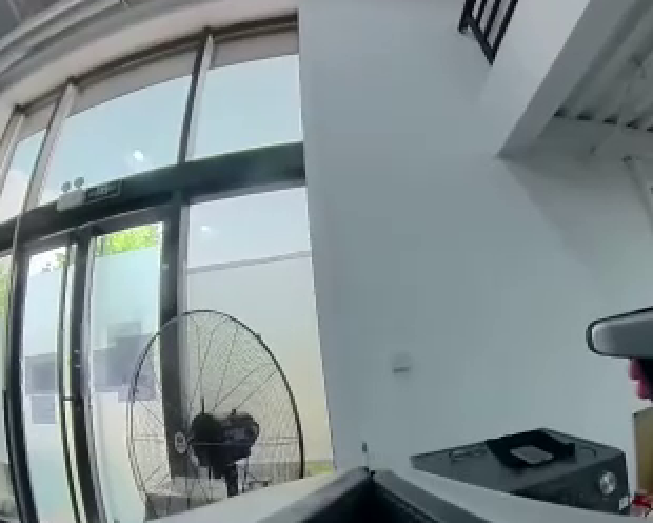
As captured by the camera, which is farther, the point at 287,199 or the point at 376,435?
the point at 287,199

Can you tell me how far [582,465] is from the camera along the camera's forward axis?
0.589m

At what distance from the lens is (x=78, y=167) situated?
2.511 metres

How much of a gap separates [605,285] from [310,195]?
179.2 cm

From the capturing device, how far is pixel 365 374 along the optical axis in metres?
1.427

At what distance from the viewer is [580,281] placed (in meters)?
1.493

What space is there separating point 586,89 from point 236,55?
2821 mm

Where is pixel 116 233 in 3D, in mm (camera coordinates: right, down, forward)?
(-1557, -251, 2215)

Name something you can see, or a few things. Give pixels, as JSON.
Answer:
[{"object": "fan", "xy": [213, 416]}]

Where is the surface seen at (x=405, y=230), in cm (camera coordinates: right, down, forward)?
(41.2, -16.7, 166.0)

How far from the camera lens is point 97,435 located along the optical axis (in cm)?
172.0

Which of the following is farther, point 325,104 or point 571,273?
point 325,104

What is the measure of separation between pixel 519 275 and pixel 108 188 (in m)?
2.825

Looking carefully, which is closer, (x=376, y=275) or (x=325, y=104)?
(x=376, y=275)

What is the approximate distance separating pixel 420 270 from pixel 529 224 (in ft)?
2.401

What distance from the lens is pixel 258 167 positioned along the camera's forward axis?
217.7cm

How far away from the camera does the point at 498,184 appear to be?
1.725 metres

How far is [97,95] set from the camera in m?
2.869
